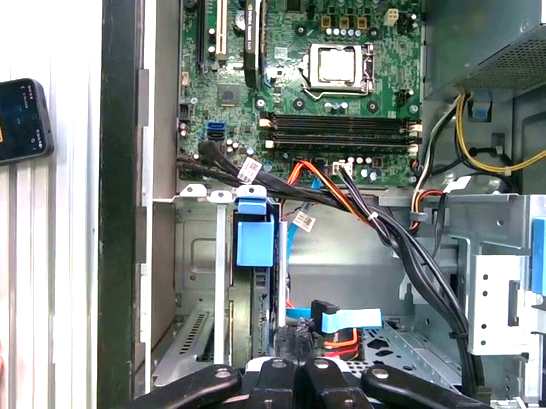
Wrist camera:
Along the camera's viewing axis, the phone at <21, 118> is 33.2 centimetres out.
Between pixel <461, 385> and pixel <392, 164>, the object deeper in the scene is pixel <392, 164>.
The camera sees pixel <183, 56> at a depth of 33.4 centimetres.
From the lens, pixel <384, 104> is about 34.4 centimetres away.
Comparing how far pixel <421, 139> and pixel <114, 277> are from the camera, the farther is pixel <421, 139>.
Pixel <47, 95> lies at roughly 34.5 centimetres from the camera.
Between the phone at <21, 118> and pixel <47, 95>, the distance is 3.5 centimetres.
